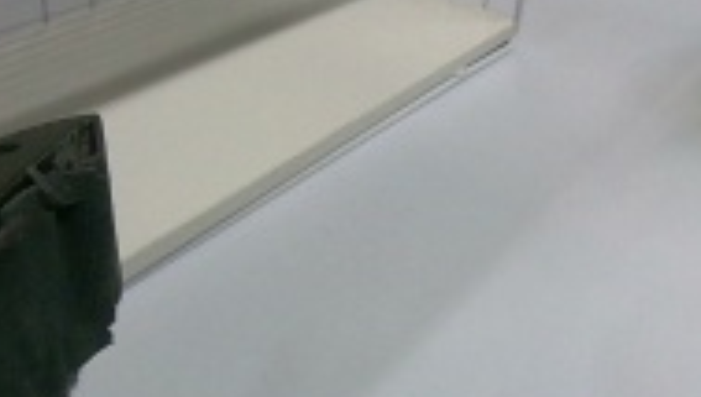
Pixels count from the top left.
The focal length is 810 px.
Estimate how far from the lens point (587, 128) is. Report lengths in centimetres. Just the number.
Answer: 37.2
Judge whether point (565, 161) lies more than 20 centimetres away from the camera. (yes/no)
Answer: Yes
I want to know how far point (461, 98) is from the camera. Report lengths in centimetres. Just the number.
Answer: 38.5
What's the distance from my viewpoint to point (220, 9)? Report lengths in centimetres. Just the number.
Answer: 41.4
